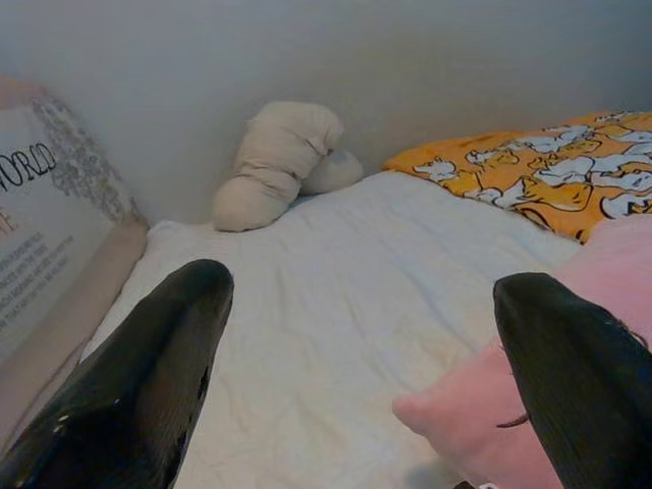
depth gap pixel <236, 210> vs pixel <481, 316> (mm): 467
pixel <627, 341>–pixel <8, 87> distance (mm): 1112
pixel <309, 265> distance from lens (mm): 750
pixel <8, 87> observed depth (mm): 845
